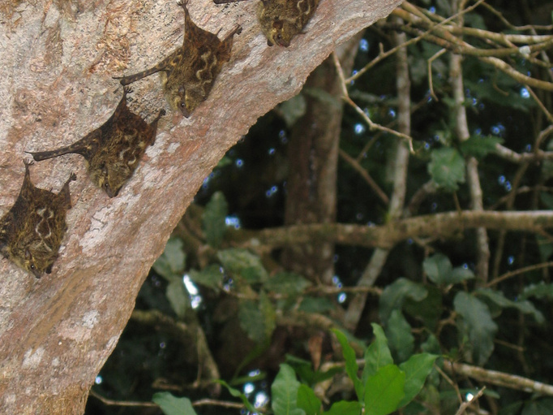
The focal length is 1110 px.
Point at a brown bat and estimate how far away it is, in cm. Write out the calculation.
Pixel: (112, 148)
Edges: (36, 162), (165, 112)
Size in the image = sqrt((165 - 36)^2 + (162 - 112)^2) = 138 px
Real size ≈ 6.2 cm
Depth = focal length * real size / size in the image = 1110 * 6.2 / 138 = 49.9 cm
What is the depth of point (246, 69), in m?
0.52
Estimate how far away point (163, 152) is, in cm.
52.3
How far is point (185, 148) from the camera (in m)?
0.53
